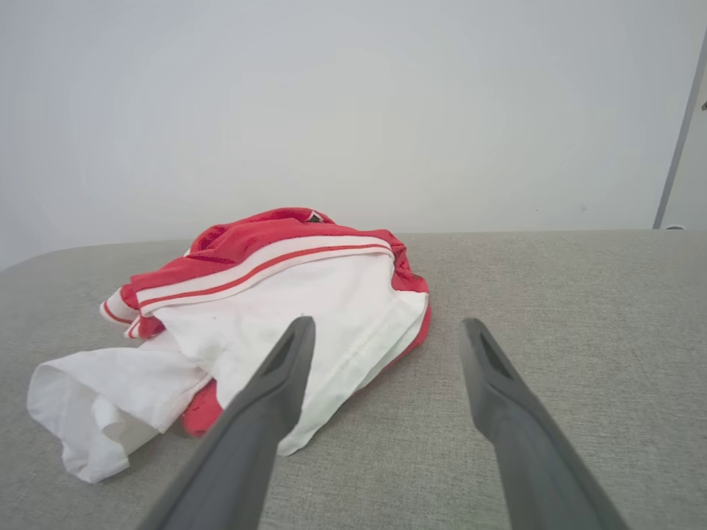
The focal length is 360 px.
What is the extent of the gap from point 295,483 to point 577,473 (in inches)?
6.42

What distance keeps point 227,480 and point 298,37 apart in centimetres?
55.7

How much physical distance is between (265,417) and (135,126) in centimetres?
72.8

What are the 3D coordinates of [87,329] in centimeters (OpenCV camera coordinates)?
(-24.2, 5.9, 34.5)

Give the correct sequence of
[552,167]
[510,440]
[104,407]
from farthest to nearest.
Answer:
[552,167]
[104,407]
[510,440]

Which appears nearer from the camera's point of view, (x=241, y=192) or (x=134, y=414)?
(x=134, y=414)

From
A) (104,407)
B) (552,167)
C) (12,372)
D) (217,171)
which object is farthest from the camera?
(217,171)

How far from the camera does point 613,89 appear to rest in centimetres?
42.1

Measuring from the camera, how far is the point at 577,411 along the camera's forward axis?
0.604 feet

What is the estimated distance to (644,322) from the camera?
0.750 ft

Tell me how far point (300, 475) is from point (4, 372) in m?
0.293

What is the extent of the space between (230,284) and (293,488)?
117mm

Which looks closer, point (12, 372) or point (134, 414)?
point (134, 414)

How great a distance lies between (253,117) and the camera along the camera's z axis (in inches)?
22.78

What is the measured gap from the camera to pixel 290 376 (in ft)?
0.287

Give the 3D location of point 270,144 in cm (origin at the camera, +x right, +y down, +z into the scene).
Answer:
(-13.2, -19.3, 59.5)

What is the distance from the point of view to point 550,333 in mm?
233

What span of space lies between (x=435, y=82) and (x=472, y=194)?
6.59 inches

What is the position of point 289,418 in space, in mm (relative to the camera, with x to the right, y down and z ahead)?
(-15, 36, 87)

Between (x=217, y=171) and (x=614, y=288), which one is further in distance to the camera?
(x=217, y=171)

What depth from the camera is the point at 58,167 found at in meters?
0.755

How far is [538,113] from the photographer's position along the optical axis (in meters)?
0.459

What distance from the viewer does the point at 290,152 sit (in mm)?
592
